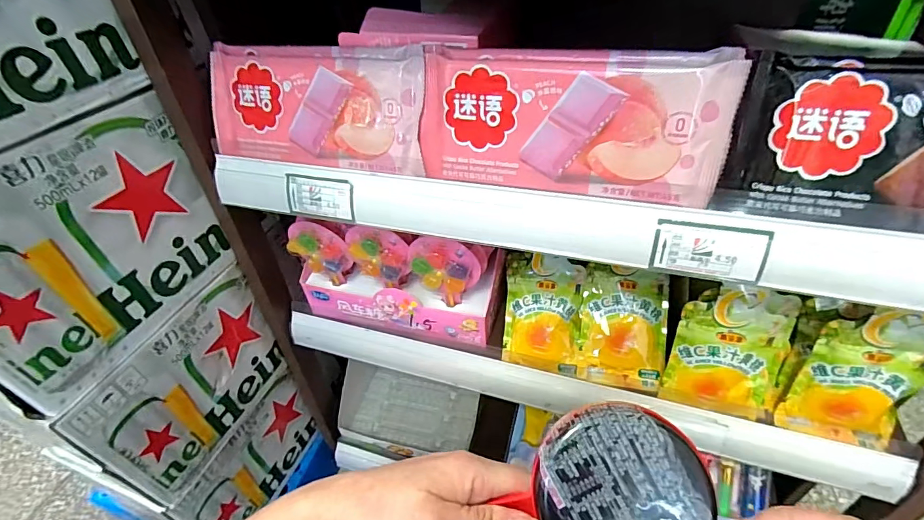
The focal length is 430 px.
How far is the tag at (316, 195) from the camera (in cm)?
35.4
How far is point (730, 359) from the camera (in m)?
0.349
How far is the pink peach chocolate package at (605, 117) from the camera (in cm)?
27.9
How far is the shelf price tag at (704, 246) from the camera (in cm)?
26.8
